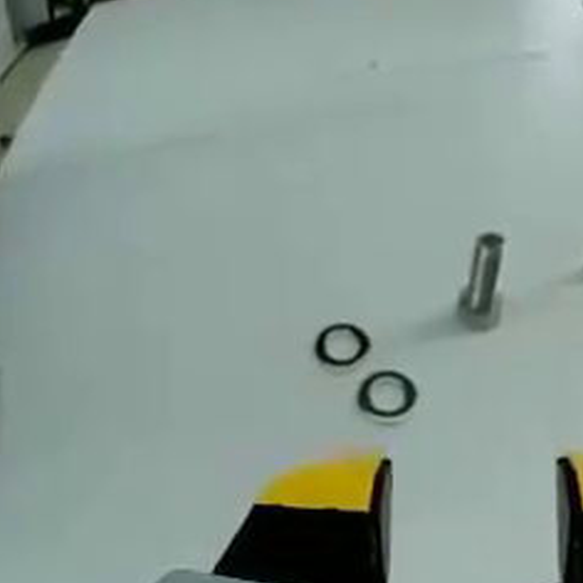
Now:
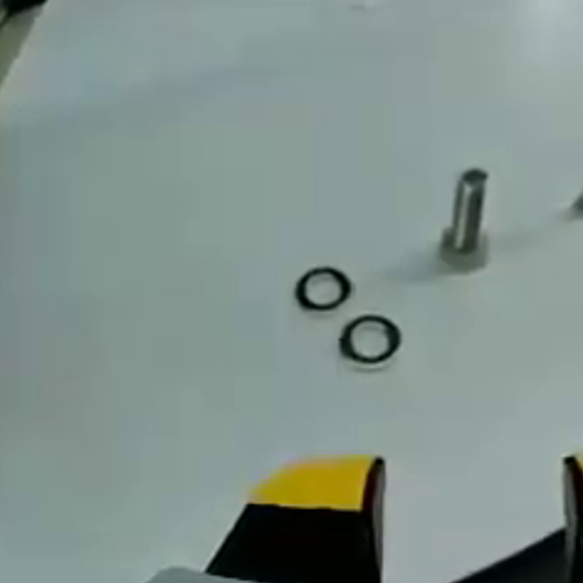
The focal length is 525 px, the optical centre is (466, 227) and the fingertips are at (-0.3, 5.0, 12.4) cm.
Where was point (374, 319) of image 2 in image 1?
[391, 375]
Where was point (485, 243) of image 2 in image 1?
[499, 303]
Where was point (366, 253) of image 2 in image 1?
[384, 310]
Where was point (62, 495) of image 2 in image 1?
[73, 524]
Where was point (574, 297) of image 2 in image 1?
out of view
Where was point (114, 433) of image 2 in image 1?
[129, 470]
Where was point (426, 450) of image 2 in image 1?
[438, 500]
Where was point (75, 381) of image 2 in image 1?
[91, 418]
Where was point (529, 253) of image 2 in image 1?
[543, 313]
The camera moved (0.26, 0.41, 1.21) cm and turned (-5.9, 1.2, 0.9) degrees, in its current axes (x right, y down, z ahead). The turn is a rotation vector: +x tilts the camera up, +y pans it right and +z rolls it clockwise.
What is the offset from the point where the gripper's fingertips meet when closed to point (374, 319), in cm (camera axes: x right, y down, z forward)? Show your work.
In image 1: (391, 375)
Lens distortion: small
Corrected for the turn = (391, 375) rotated by (5.9, -1.2, -0.9) degrees = (383, 320)
Shift in x = 383 - 374 = 9 px, too small to triangulate
Estimated depth: about 30.6 cm
Right of the camera = (x - centre x) * depth / focal length = (374 - 466) * 30.6 / 525 = -5.4 cm
Down from the camera = (y - centre y) * depth / focal length = (319 - 227) * 30.6 / 525 = 5.4 cm
From the fingertips = (right, down, depth) - fingertips = (-5.4, 5.4, 30.6) - (-0.3, 5.0, 12.4) = (-5.1, 0.4, 18.2) cm
Would the fingertips close on that exact spot? no
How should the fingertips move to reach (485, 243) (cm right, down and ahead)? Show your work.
In image 1: (499, 303)
Lens distortion: small
Corrected for the turn = (499, 303) rotated by (5.9, -1.2, -0.9) degrees = (488, 248)
Shift in y = 248 - 243 = 5 px, too small to triangulate
Estimated depth: about 34.3 cm
Right of the camera = (x - centre x) * depth / focal length = (485 - 466) * 34.3 / 525 = 1.2 cm
Down from the camera = (y - centre y) * depth / focal length = (243 - 227) * 34.3 / 525 = 1.0 cm
From the fingertips = (right, down, depth) - fingertips = (1.2, 1.0, 34.3) - (-0.3, 5.0, 12.4) = (1.5, -4.0, 21.9) cm
Would the fingertips close on that exact spot? no
